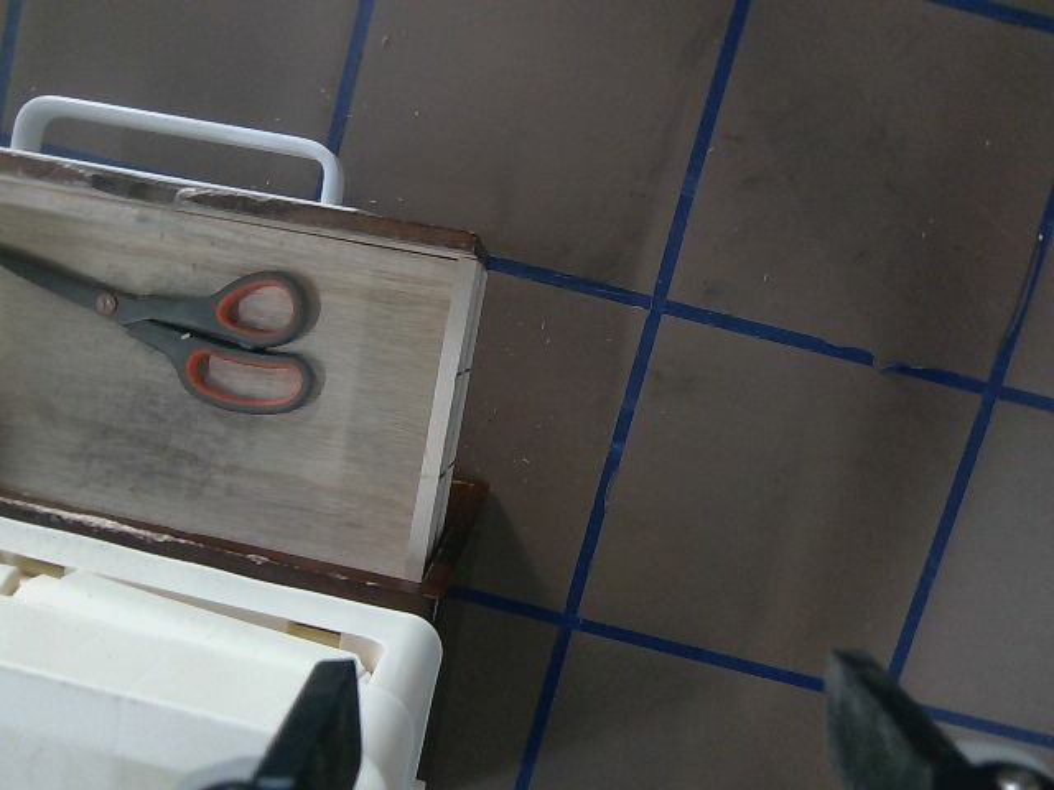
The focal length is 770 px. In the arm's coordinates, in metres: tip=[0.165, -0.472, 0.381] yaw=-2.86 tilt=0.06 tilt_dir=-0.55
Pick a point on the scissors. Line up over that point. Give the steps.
Scissors: pixel (214, 336)
Spot straight below the gripper: (573, 444)
Error right in the image: about -0.193 m
Error up in the image: about 0.080 m
Image right, in the arm's axes = (cos(yaw), sin(yaw)) = (cos(-2.86), sin(-2.86)) = (-0.961, -0.278)
Image up, in the arm's axes = (-sin(yaw), cos(yaw)) = (0.278, -0.961)
Move = error right * image right + error up * image up = -0.193 * (-0.961, -0.278) + 0.080 * (0.278, -0.961) = (0.208, -0.023) m
Target = tip + move = (0.165, -0.472) + (0.208, -0.023) = (0.373, -0.495) m
Distance to move = sqrt(0.208^2 + (-0.023)^2) = 0.209 m
Already lined up (within 0.02 m)? 0.209 >= 0.02, so no
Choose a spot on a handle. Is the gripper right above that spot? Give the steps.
Handle: pixel (236, 379)
Spot straight below the gripper: (573, 444)
Error right in the image: about -0.185 m
Error up in the image: about 0.057 m
Image right, in the arm's axes = (cos(yaw), sin(yaw)) = (cos(-2.86), sin(-2.86)) = (-0.961, -0.278)
Image up, in the arm's axes = (-sin(yaw), cos(yaw)) = (0.278, -0.961)
Move = error right * image right + error up * image up = -0.185 * (-0.961, -0.278) + 0.057 * (0.278, -0.961) = (0.194, -0.003) m
Target = tip + move = (0.165, -0.472) + (0.194, -0.003) = (0.359, -0.475) m
Distance to move = sqrt(0.194^2 + (-0.003)^2) = 0.194 m
Lined up (within 0.02 m)? 0.194 >= 0.02, so no
